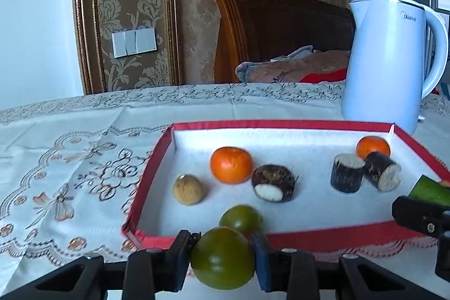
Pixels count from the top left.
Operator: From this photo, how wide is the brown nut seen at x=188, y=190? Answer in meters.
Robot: roughly 0.027 m
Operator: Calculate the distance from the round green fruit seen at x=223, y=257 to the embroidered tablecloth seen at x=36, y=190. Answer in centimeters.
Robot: Looks like 27.7 cm.
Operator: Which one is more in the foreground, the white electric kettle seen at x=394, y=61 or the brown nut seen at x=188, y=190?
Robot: Closer: the brown nut
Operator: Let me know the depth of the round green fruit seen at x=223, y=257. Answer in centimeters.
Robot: 12.4 cm.
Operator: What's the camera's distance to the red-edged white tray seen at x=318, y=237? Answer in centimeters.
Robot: Roughly 18.8 cm from the viewpoint.
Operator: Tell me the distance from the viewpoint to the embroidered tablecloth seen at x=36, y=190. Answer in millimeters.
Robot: Somewhere near 287 mm.
